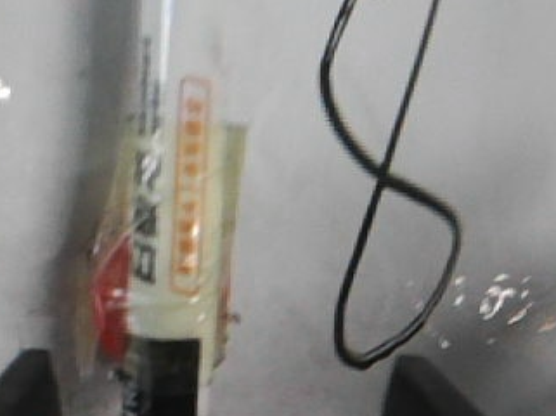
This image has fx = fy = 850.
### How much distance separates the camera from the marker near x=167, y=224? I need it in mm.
approx. 136 mm

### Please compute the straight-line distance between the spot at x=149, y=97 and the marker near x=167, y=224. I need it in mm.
approx. 20 mm

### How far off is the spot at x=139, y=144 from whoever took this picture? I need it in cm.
approx. 13.5 cm

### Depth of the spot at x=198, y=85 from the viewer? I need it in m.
approx. 0.134 m

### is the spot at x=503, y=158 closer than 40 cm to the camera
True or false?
true

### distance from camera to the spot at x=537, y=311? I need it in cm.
approx. 26.2 cm

